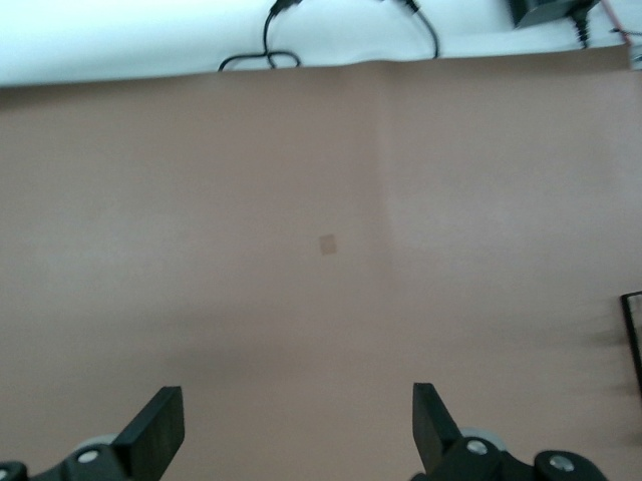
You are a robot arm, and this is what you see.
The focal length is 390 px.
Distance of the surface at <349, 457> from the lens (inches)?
approx. 23.0 inches
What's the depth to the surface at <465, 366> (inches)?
approx. 23.2 inches
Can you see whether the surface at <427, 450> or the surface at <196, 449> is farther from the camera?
the surface at <196, 449>
